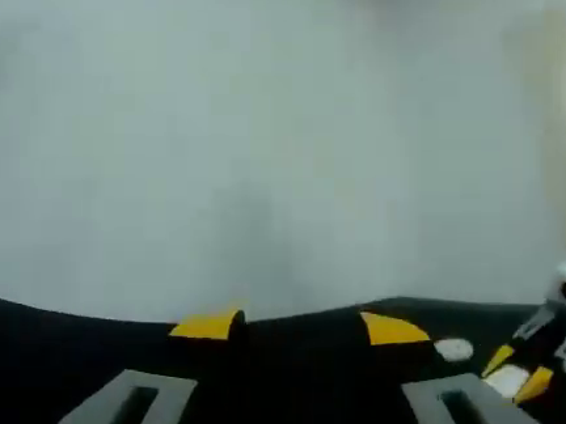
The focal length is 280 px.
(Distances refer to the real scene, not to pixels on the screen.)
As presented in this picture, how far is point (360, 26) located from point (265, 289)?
0.929 m

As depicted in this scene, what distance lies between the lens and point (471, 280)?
0.651 metres

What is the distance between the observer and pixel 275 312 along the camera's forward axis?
0.594 meters

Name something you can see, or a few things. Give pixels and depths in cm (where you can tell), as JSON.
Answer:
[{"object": "worktop", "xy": [30, 322]}, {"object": "small white case", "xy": [453, 351], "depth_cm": 29.6}, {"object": "pale blurred wall", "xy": [199, 87], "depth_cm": 52.8}]

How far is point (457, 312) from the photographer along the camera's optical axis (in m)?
0.559

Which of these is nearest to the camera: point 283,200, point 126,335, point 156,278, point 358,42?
point 126,335

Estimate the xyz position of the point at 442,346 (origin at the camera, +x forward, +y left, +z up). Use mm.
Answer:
(313, -219, -197)

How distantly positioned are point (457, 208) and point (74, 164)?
955 mm

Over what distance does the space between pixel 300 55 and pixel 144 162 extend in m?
0.497

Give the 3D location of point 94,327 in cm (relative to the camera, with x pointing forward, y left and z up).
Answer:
(34.9, 31.0, -19.7)

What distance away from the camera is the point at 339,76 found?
74.0 cm

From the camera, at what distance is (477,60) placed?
2.042 feet

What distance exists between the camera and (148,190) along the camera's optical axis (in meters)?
0.473

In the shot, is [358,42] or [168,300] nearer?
[168,300]

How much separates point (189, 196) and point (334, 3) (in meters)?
0.830

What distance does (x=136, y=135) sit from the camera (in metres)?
0.462

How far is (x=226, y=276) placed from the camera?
1.782ft

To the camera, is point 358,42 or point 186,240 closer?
point 186,240
